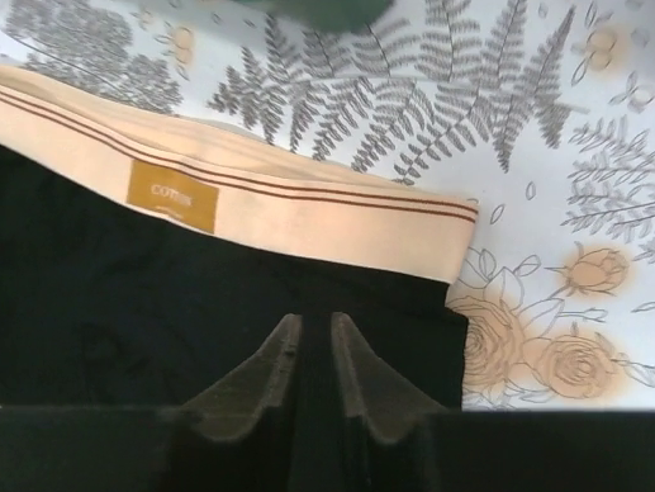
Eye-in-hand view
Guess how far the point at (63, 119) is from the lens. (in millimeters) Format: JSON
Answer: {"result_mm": 275}
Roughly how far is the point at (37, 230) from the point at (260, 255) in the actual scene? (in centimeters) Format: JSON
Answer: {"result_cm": 14.9}
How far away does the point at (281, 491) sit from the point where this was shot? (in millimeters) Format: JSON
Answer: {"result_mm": 88}
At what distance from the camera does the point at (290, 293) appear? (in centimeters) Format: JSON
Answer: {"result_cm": 23.5}
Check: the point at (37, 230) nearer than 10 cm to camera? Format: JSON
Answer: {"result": false}
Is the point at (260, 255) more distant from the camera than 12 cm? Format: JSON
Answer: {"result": true}
